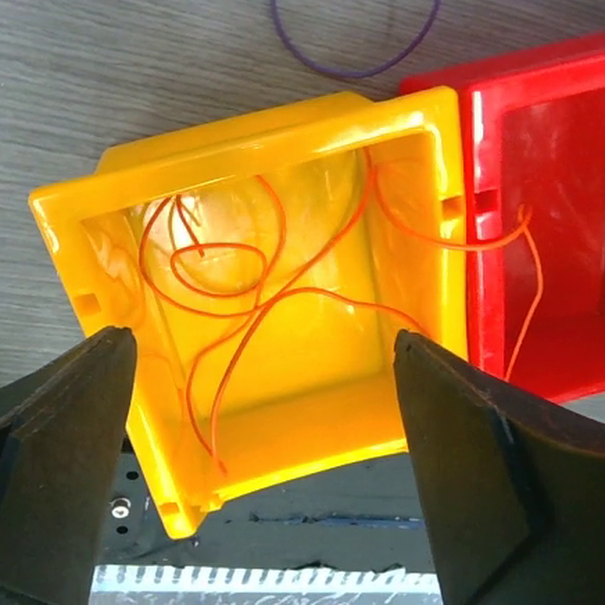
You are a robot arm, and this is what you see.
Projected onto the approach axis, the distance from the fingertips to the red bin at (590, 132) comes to 12.0 cm.
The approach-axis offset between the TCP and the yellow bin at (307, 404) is 4.3 cm.
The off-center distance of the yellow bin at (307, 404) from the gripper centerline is 1.9 cm to the right.
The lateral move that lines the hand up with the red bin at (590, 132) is 14.4 cm to the right.
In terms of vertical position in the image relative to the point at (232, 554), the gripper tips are further up.
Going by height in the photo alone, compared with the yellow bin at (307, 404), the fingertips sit higher.
